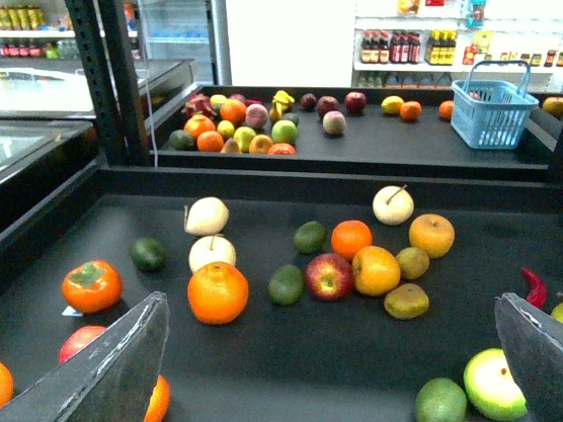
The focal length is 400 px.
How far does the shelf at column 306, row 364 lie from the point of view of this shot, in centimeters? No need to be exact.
Maybe 59 centimeters.

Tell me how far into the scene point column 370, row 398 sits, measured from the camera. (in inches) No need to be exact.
It's about 21 inches away.

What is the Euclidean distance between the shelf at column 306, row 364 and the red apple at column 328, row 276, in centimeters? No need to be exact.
About 15 centimeters.

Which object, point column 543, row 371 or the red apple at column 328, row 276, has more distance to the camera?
That would be the red apple at column 328, row 276.

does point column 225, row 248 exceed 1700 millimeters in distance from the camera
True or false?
False.

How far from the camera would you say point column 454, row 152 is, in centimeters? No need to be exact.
Maybe 152 centimeters.

